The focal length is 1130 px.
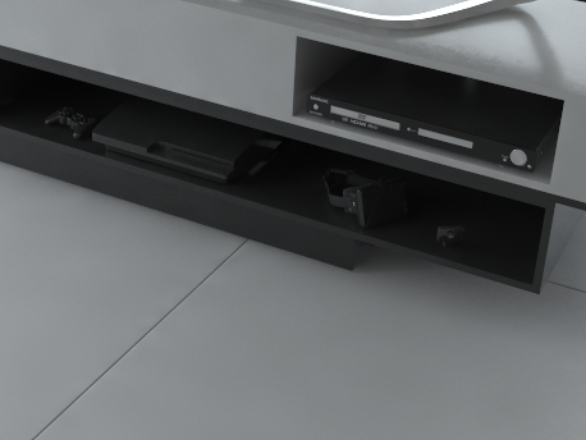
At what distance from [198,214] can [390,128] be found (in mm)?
535

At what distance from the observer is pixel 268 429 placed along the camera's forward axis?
1.83 metres

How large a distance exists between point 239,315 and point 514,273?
0.50m

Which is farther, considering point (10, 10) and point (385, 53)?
point (10, 10)

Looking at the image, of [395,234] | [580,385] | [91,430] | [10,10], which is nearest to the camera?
[91,430]

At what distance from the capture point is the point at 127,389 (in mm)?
1899

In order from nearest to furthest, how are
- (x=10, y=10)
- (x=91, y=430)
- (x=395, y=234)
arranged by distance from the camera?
(x=91, y=430), (x=395, y=234), (x=10, y=10)

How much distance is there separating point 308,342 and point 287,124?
1.29 ft

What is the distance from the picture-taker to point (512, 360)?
6.58 feet

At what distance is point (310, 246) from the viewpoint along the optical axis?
2.24 metres

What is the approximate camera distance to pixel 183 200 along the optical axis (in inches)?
92.1

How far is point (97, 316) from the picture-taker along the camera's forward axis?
207cm

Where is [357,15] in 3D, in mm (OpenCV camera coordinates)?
(115, -364, 1993)

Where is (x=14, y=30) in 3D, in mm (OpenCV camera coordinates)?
(-554, -380, 2270)

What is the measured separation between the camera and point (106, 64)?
7.22ft

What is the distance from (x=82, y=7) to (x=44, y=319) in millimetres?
593

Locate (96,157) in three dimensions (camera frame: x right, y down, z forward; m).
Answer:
(-0.40, -0.13, 2.32)

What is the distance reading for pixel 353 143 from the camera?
2.02 meters

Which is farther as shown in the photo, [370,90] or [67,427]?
[370,90]

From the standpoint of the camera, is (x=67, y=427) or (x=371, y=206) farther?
(x=371, y=206)

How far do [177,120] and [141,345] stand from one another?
529 mm

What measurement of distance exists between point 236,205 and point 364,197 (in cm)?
31

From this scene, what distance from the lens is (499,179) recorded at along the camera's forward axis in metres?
1.91
